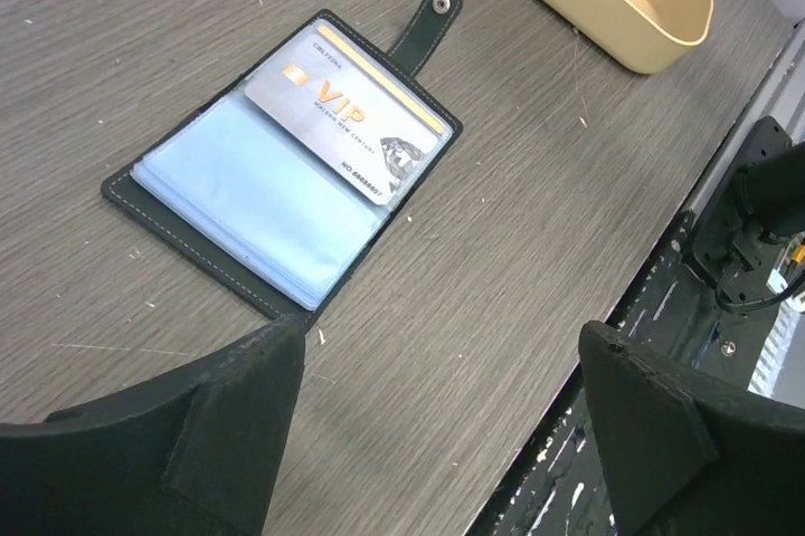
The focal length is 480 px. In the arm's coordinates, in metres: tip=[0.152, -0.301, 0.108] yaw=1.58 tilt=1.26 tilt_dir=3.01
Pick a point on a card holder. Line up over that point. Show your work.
Card holder: at (233, 190)
Going straight down, the gripper lands at: (362, 370)
Error right in the picture: about -0.067 m
Error up in the picture: about 0.073 m
Picture right, in the arm's axes = (cos(yaw), sin(yaw)) = (cos(1.58), sin(1.58)) = (-0.009, 1.000)
Picture up, in the arm's axes = (-sin(yaw), cos(yaw)) = (-1.000, -0.009)
Move = error right * picture right + error up * picture up = -0.067 * (-0.009, 1.000) + 0.073 * (-1.000, -0.009) = (-0.072, -0.068) m
New position = tip + move = (0.152, -0.301) + (-0.072, -0.068) = (0.080, -0.369) m
Distance to move = sqrt((-0.072)^2 + (-0.068)^2) = 0.099 m
Lined up before the move (within 0.02 m)? 0.099 >= 0.02, so no
